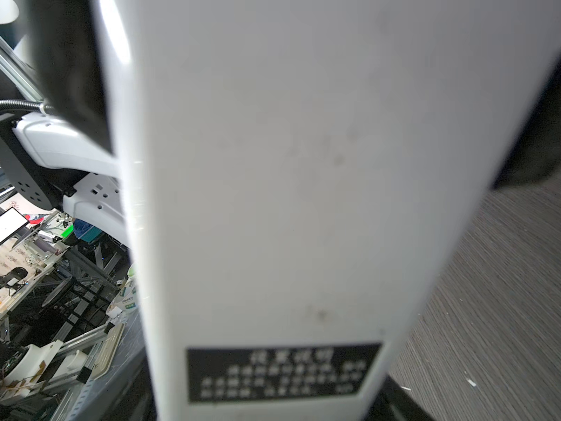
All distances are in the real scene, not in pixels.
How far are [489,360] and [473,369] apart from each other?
16 millimetres

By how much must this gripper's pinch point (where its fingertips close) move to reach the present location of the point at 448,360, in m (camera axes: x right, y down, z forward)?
(0.186, 0.095, 0.173)

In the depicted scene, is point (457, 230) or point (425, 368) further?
point (425, 368)

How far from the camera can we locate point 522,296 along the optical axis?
0.912 ft

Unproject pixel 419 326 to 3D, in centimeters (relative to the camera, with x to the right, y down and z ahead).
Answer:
(16.3, 12.9, 30.1)

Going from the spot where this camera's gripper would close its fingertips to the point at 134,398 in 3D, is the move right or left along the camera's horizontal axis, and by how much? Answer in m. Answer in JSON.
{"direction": "left", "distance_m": 0.024}

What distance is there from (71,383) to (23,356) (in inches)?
12.96

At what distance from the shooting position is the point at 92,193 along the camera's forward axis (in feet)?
1.009

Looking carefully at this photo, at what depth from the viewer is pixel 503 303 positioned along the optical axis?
0.918ft

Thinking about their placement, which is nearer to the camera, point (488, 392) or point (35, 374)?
point (488, 392)

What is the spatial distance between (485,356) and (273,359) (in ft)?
1.021

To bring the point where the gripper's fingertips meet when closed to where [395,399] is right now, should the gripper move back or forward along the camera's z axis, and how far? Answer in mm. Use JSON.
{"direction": "back", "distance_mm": 32}

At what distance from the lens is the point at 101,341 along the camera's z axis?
62.7 cm

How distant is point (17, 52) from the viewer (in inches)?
16.73

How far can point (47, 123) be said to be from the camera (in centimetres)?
24.0

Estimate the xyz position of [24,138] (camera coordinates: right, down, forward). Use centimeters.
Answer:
(-30.1, -8.0, 24.5)

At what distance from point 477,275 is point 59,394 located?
3.211ft

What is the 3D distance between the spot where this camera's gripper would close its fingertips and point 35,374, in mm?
990

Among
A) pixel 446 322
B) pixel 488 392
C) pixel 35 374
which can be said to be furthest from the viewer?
pixel 35 374

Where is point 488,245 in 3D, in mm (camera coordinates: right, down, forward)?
(259, 42, 330)

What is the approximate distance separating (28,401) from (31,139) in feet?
2.725

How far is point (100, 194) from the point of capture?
312 mm

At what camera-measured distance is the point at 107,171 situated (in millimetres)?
262

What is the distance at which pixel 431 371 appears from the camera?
0.266 metres

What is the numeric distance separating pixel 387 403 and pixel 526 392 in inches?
10.61

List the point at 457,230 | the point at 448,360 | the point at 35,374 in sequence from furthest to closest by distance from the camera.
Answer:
the point at 35,374 > the point at 448,360 > the point at 457,230
